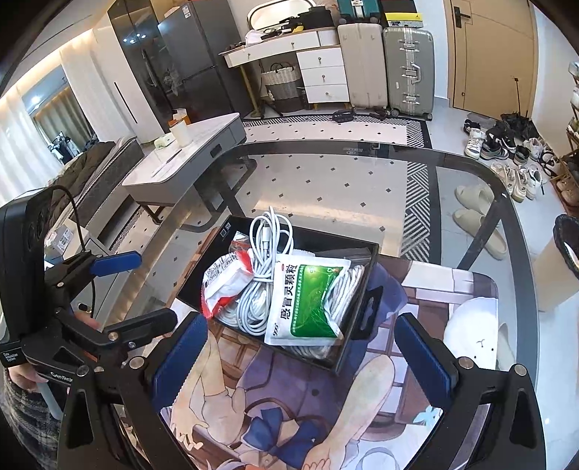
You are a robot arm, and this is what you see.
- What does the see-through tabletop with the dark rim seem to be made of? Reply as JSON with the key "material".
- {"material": "glass"}
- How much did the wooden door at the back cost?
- Can't tell from the photo.
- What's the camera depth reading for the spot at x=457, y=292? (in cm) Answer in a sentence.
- It's about 20.7 cm away.
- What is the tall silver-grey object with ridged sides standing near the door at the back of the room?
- It is a suitcase.
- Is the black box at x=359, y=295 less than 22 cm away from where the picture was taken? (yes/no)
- Yes
